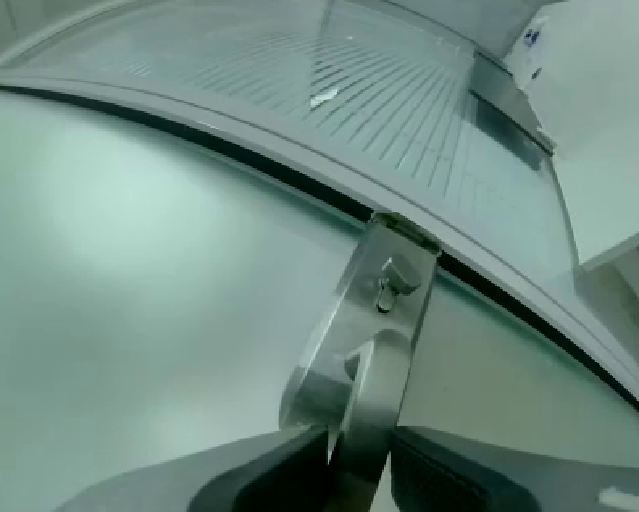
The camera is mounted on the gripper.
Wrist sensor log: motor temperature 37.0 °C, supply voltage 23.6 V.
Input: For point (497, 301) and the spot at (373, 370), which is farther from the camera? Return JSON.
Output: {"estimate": "point (497, 301)"}
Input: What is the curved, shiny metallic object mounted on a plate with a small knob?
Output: It is a metal handle.
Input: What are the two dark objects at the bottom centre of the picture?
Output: The gripper's fingers.
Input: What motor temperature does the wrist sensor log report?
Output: 37.0 °C
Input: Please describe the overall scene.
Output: The view is strongly tilted and has a pale green tint, with a smooth, light-coloured panel filling much of the lower part. Metal hardware is fixed near the panel's dark edge, and beyond it lies a pale area with a pattern of radiating lines. A white surface is visible on the right.
